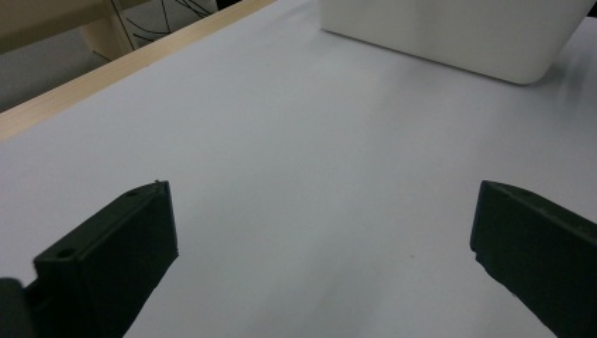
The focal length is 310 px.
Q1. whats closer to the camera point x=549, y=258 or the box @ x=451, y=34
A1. Point x=549, y=258.

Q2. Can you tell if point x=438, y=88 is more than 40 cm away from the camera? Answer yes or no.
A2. No.

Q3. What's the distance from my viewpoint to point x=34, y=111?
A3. 33.7 cm.

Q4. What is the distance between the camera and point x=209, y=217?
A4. 22.1 cm.

